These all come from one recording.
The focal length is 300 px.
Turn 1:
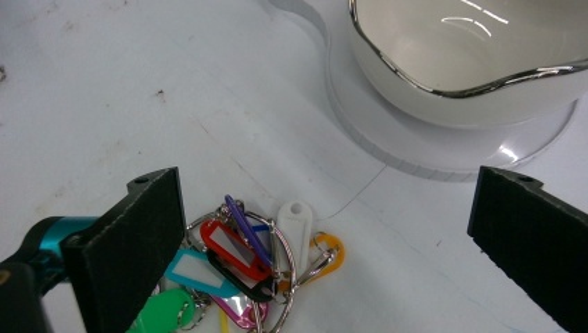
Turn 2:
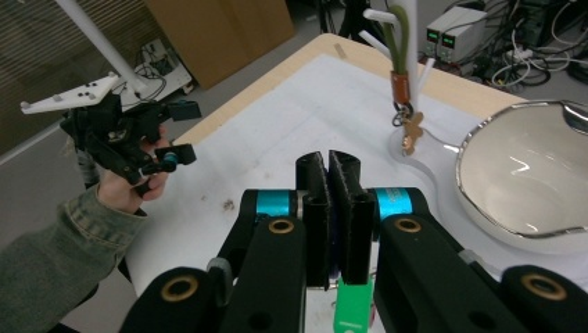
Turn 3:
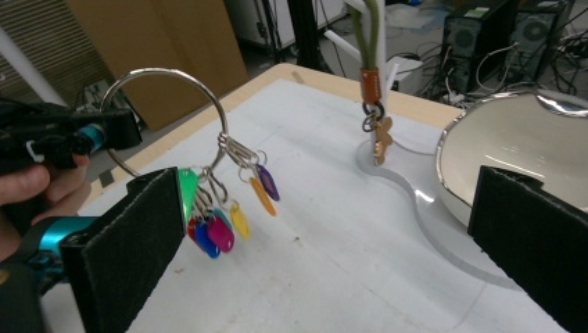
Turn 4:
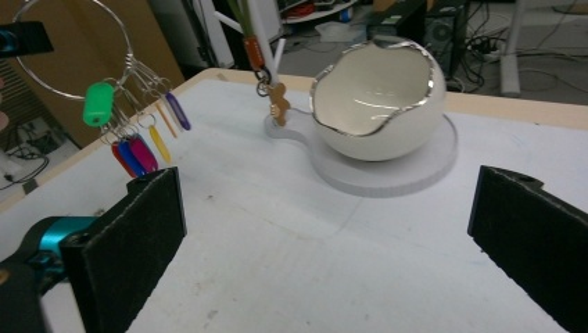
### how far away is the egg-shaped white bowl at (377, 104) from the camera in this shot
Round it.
about 36 cm

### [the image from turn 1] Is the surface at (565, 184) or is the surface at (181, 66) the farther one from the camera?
the surface at (181, 66)

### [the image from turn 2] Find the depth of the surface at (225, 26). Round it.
about 177 cm

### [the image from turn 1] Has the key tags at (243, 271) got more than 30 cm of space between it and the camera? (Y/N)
N

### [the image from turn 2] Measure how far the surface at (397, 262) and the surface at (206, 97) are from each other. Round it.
about 196 cm

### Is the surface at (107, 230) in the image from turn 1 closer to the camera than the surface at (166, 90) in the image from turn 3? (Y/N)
Y

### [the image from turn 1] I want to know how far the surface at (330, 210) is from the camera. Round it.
about 19 cm

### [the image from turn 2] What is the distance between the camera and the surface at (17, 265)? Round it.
about 34 cm

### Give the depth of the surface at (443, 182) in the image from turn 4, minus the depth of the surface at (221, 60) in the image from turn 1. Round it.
6 cm

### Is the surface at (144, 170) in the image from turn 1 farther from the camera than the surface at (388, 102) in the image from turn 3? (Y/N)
N

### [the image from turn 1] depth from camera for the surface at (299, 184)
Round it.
about 20 cm

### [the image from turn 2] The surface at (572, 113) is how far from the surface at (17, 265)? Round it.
about 56 cm

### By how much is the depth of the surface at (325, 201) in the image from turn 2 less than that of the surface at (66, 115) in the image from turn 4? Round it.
152 cm

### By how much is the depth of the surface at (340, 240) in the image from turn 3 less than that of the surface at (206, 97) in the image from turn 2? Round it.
157 cm

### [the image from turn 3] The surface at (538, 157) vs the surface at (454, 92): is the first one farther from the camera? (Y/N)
N

